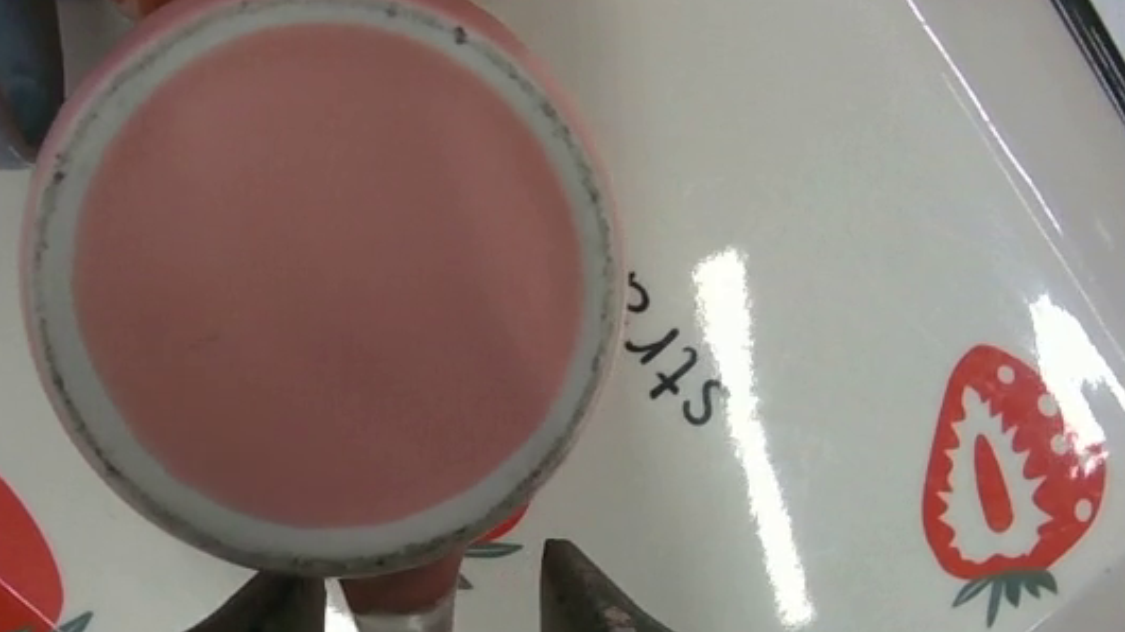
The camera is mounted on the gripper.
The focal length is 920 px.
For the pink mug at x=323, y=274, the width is 5.7 cm.
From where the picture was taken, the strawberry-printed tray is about 21.3 cm away.
